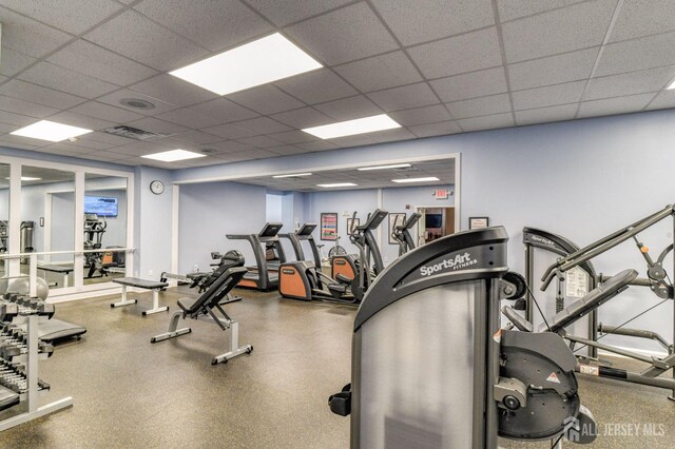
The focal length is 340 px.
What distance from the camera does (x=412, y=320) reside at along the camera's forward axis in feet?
4.33

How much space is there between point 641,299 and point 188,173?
784 centimetres

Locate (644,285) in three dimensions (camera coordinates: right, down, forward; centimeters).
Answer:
(262, 52, 289)

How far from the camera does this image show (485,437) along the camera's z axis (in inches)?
47.2

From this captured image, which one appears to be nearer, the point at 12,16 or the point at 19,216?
the point at 12,16

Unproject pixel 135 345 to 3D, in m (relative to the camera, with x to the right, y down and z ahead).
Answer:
(-2.33, 1.39, 3.90)

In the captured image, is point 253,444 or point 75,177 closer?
point 253,444

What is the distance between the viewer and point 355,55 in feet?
8.30

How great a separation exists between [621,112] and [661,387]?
2.68m

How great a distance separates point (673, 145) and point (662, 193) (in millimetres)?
485

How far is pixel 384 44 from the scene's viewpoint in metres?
2.38

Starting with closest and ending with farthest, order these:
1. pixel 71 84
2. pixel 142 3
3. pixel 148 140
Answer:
pixel 142 3 → pixel 71 84 → pixel 148 140

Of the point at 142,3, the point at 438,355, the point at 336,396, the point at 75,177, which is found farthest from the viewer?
the point at 75,177

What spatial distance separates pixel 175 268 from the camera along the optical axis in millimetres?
7707

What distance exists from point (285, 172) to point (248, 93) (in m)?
2.88

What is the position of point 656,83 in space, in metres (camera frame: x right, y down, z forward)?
(2.74, -1.21, 2.91)

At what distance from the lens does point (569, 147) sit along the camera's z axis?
3.90 meters

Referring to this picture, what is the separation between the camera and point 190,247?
8.20 metres

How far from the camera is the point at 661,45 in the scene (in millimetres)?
2322

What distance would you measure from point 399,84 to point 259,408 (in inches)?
115

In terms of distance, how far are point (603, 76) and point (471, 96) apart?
3.35ft

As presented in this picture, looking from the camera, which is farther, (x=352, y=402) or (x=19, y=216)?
(x=19, y=216)

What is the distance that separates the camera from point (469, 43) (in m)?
2.34
